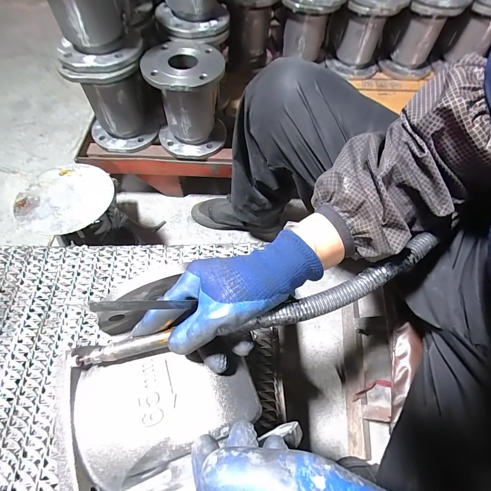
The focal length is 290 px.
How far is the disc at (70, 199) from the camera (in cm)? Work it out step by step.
Endpoints: (13, 215), (114, 185)
Physical size ≈ 19.5 cm
Size in pixels = √((114 - 13)² + (215 - 185)²) = 105 px
Depth = focal length · physical size / size in pixels = 290 · 19.5 / 105 = 53.9 cm
